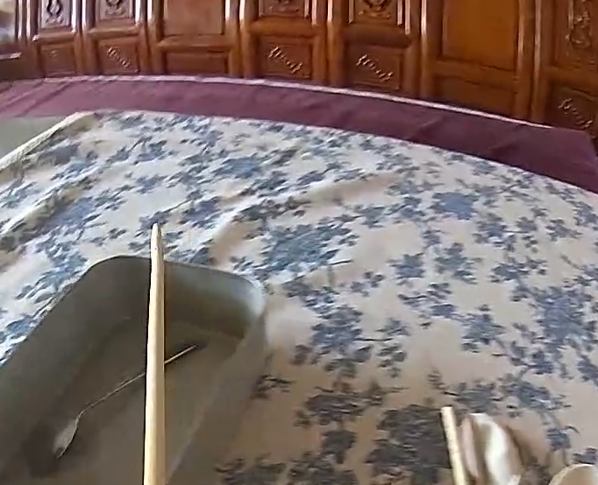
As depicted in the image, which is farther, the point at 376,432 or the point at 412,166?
the point at 412,166

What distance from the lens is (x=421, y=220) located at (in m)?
0.513

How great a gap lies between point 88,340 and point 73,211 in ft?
0.723

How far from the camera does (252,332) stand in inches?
11.51

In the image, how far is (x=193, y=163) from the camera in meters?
0.604

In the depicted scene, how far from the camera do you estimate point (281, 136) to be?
674mm

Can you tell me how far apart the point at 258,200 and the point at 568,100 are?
3.171 ft

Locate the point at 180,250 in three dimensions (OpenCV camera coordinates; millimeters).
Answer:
(-99, 6, 446)

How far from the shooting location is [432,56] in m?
1.211

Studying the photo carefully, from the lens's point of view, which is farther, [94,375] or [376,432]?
[94,375]

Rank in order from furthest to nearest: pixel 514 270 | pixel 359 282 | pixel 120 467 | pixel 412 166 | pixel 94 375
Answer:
pixel 412 166, pixel 514 270, pixel 359 282, pixel 94 375, pixel 120 467

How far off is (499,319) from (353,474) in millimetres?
189

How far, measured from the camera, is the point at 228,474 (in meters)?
0.269

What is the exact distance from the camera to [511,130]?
110.6 cm

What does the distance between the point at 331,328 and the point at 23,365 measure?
206 millimetres

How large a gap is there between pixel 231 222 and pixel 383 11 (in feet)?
3.122

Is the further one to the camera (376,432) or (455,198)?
(455,198)

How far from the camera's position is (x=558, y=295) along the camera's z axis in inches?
17.02

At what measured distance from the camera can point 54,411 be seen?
0.967 ft

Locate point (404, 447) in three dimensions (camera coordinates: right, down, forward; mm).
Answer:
(65, 113, 292)

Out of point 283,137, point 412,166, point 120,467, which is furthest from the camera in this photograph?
point 283,137

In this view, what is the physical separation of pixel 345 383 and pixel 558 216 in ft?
1.201

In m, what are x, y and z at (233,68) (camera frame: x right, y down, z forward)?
(-0.144, -0.459, 1.364)
